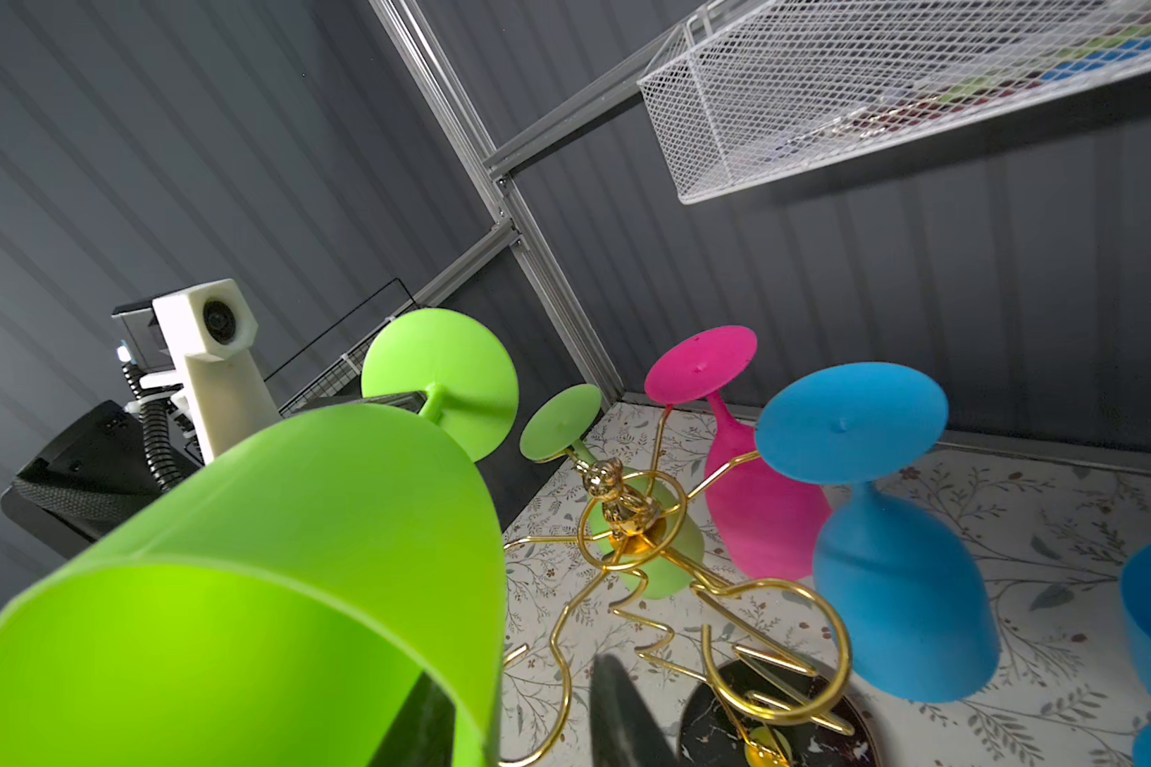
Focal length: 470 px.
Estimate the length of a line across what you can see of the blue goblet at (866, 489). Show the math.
Physical size ≈ 17.9 cm
Edges: (839, 366), (912, 699)
Apparent size = √((912 - 839)² + (699 - 366)²) = 341 px
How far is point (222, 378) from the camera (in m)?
0.23
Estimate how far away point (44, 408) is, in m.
0.56
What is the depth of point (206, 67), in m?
0.60
